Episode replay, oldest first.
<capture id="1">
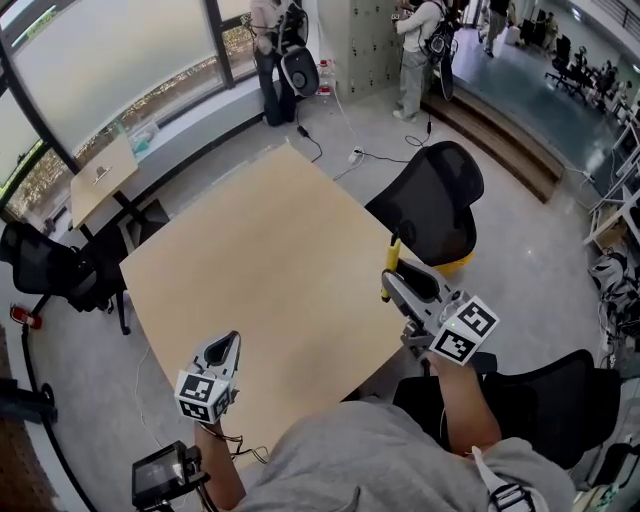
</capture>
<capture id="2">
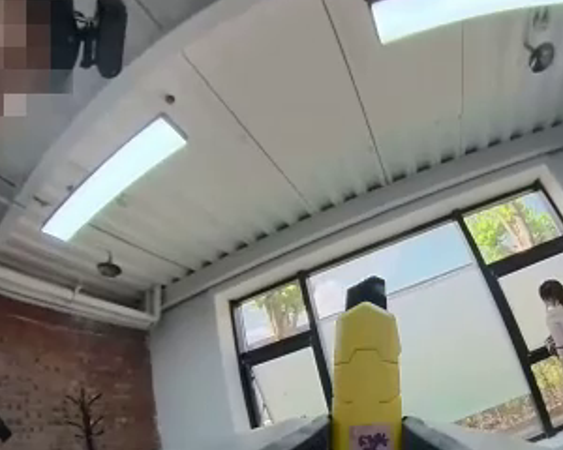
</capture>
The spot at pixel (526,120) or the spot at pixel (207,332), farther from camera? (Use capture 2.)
the spot at pixel (207,332)

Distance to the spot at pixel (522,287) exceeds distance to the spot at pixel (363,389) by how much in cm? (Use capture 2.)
176 centimeters

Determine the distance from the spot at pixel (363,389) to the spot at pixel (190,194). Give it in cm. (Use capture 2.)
238 centimeters

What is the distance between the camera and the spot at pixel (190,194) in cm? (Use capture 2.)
233 centimeters

